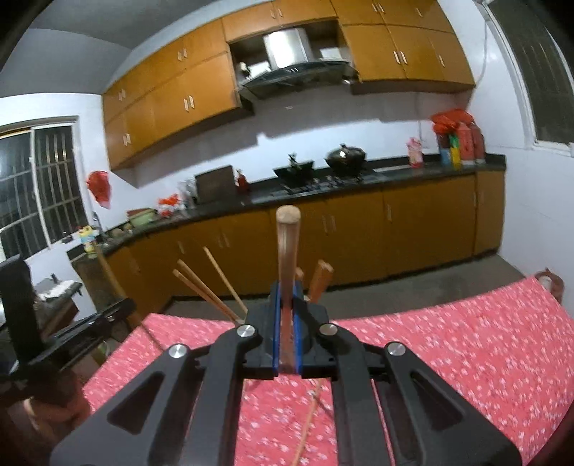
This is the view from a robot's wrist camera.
Would you say the point at (164, 286) sits under 2.5 ft away from the camera? Answer in JSON.
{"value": false}

Would you say the loose chopstick at (309, 419) sits under 0.53 ft away from the camera? Answer in JSON.
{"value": false}

Would you say the point at (128, 199) sits under 3 ft away from the camera? Answer in JSON.
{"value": false}

Would you say the point at (282, 127) sits under 10 ft away from the camera? Answer in JSON.
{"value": true}

